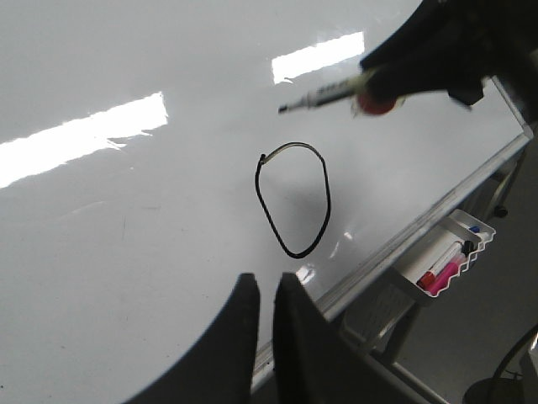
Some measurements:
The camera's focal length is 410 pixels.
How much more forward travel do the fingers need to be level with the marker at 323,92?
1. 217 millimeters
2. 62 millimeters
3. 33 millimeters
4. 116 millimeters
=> 1. 217 millimeters
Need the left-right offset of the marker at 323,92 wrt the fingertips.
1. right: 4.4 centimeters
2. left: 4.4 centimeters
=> 1. right: 4.4 centimeters
